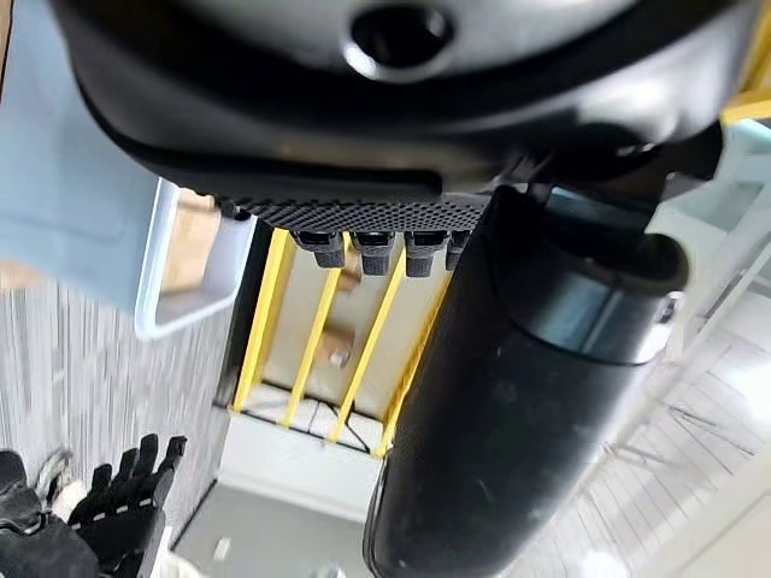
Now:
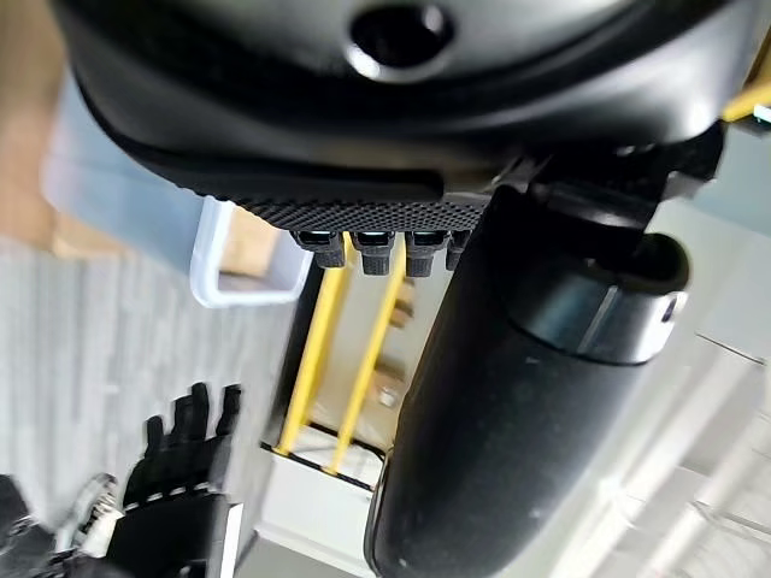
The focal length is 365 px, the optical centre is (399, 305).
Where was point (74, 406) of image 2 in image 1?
[25, 397]
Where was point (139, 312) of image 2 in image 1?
[77, 305]
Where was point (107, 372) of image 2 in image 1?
[53, 364]
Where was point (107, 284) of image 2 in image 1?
[44, 285]
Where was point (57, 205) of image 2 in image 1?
out of view
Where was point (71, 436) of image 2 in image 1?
[27, 423]
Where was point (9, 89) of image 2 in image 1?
out of view
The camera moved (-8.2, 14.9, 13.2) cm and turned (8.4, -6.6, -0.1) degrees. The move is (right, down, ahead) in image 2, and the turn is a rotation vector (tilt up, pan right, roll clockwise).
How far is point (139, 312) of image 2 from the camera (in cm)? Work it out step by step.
In image 1: (77, 305)
Lens distortion: small
With the camera's turn undone = (77, 305) rotated by (-8.4, 6.6, 0.1) degrees = (142, 356)
Shift in y = 356 - 312 = 44 px
Pixels from centre = 356 - 305 = 51 px
Depth = (focal length * move down - pixels from centre * move ahead) / shift = (365 * 14.9 - 51 * 13.2) / 44 = (5438.5 - 673.2) / 44 = 4765.3 / 44 = 108.3 cm
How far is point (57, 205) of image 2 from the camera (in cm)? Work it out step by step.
In image 1: out of view, so can't triangulate
Depth by eye ~ 55.0 cm
